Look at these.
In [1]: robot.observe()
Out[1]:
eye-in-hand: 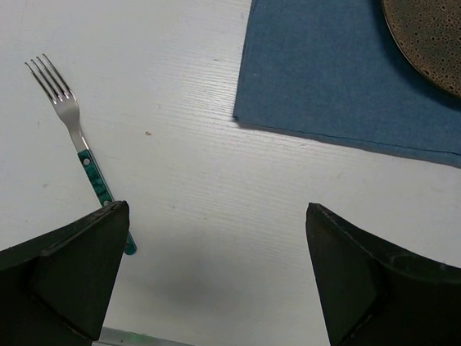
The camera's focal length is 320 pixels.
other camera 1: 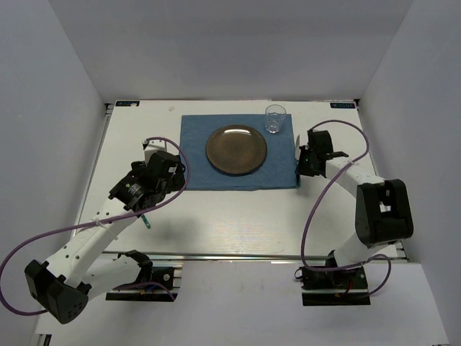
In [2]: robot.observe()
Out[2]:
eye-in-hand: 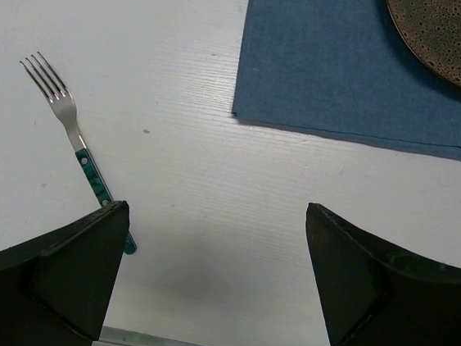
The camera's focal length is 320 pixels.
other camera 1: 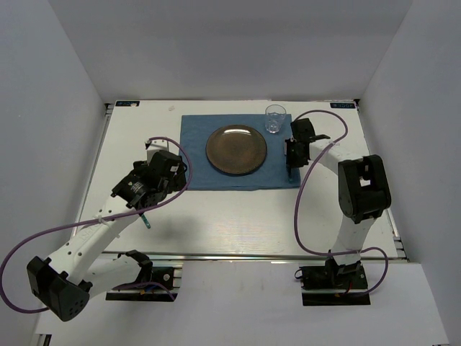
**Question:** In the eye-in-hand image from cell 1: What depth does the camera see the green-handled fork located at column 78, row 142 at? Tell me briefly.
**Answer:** I'd estimate 0.330 m.

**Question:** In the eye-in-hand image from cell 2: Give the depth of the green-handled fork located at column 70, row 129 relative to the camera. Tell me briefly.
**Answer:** Looks like 0.325 m.

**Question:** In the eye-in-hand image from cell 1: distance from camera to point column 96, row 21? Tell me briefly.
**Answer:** Roughly 0.327 m from the viewpoint.

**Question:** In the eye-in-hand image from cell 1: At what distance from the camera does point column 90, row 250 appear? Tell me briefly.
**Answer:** The depth is 0.109 m.

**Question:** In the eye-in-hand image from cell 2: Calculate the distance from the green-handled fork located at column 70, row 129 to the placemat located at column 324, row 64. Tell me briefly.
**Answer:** I get 0.263 m.

